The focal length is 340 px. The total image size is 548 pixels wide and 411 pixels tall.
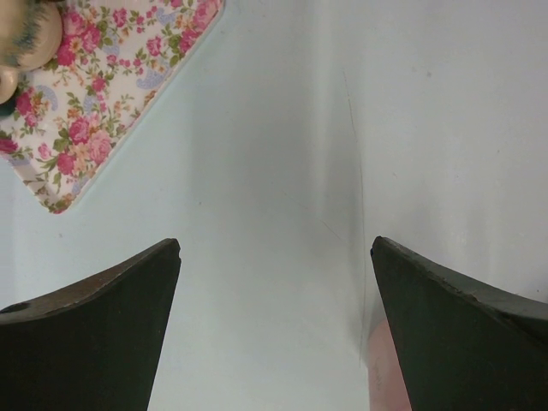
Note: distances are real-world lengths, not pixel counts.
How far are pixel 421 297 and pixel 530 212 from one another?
21.5 centimetres

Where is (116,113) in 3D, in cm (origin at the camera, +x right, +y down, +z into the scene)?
(-17.0, -9.9, 34.9)

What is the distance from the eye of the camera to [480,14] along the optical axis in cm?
25.7

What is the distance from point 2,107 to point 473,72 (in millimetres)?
496

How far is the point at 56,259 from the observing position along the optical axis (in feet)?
1.25

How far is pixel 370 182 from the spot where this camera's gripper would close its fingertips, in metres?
0.16

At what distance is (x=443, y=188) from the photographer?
0.27 metres

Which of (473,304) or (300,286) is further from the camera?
(300,286)

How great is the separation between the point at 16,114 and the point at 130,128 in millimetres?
168

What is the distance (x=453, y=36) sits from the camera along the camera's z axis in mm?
263

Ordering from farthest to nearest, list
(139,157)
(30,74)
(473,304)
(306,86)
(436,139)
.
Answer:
(30,74)
(139,157)
(306,86)
(436,139)
(473,304)

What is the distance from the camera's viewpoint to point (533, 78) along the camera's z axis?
249 millimetres

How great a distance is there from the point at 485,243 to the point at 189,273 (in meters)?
0.26

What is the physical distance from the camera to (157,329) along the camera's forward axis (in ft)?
0.40

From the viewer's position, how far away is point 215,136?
32.1 cm

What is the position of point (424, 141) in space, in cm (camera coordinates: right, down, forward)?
(11.9, -5.4, 27.1)

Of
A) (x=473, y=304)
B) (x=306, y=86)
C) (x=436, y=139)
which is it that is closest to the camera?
(x=473, y=304)

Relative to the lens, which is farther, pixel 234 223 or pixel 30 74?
pixel 30 74

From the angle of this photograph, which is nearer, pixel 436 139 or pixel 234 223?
pixel 436 139

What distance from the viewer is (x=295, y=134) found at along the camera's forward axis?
0.30 metres

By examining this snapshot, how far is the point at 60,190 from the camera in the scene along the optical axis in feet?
1.22

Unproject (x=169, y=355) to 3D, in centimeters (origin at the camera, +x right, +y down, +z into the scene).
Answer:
(-11.2, 15.3, 34.3)

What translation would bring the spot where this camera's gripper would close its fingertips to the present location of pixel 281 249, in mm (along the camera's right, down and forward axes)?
(4, 21, 157)

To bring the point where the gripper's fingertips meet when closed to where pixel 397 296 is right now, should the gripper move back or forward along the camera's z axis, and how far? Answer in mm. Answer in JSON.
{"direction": "back", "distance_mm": 31}

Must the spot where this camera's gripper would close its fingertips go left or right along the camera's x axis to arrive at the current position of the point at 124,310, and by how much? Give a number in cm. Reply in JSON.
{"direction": "left", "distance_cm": 4.3}

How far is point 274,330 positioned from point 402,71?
0.25 m

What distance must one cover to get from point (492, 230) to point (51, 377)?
0.29m
